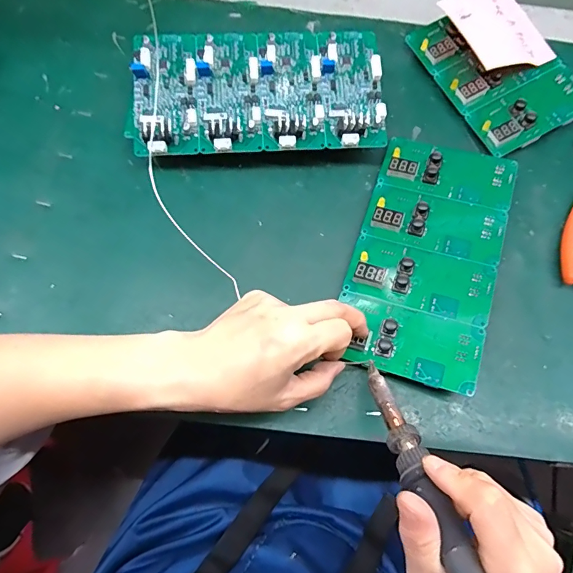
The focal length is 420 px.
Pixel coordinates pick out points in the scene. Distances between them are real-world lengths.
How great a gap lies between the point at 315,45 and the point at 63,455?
100.9 centimetres

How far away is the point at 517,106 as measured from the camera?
35.0cm

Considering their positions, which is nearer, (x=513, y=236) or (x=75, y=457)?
(x=513, y=236)

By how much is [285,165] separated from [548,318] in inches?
9.59

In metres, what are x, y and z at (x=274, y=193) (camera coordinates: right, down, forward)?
(-0.009, -0.077, 0.350)

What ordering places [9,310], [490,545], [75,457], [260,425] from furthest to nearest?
[75,457]
[9,310]
[260,425]
[490,545]

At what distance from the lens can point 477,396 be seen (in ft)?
0.94

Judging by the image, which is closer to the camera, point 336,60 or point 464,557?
point 464,557

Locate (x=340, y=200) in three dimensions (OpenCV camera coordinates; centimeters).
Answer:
(4.6, -7.1, 34.6)

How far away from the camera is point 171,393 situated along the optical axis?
0.781 ft

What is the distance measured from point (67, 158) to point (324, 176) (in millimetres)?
214

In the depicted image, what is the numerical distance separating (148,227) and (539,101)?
35.1 cm

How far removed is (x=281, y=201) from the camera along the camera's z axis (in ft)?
1.14

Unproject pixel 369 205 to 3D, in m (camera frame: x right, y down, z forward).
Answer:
(0.068, -0.065, 0.335)

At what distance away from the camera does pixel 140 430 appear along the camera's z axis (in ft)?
3.44

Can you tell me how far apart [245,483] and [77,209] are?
0.988 feet

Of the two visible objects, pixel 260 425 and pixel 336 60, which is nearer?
pixel 260 425

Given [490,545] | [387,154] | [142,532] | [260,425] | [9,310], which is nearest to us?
[490,545]

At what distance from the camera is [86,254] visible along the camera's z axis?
13.00 inches

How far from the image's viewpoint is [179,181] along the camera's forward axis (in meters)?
0.35

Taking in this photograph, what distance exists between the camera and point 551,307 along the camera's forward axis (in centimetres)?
31.0

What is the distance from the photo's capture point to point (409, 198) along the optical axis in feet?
1.09

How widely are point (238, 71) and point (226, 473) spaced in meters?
0.37
